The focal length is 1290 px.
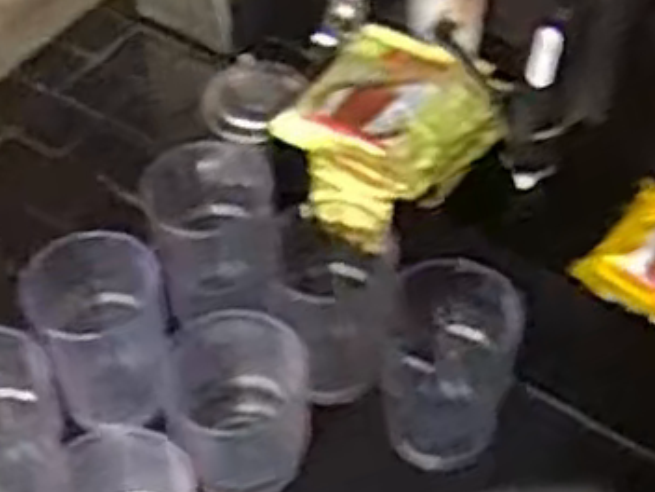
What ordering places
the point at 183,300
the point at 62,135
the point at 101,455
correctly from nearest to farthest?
1. the point at 101,455
2. the point at 183,300
3. the point at 62,135

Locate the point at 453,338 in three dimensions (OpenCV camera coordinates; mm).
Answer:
(75, 55, 768)

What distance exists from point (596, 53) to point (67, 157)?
42.4cm

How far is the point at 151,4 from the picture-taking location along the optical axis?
3.543 ft

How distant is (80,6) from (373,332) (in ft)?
1.610

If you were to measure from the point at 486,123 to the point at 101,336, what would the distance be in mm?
286

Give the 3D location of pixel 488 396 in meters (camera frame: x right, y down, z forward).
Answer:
(0.093, 0.087, 0.745)

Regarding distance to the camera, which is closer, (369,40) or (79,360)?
(79,360)

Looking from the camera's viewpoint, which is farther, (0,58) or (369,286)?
(0,58)

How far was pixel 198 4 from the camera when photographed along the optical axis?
101.9 centimetres

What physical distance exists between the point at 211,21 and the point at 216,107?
0.115 m

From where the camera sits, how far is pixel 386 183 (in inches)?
31.28

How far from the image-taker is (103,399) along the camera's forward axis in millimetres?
749

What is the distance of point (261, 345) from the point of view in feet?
2.513

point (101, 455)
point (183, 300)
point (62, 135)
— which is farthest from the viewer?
point (62, 135)

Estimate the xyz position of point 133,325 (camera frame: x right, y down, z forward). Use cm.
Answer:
(-11.6, 4.7, 76.4)

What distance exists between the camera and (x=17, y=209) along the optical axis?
989 mm

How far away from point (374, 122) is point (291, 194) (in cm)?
7.2

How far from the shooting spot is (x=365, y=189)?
800 millimetres

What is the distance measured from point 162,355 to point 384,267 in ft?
0.477

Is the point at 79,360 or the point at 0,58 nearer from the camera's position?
the point at 79,360

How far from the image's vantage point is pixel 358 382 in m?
0.802

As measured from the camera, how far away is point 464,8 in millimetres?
829
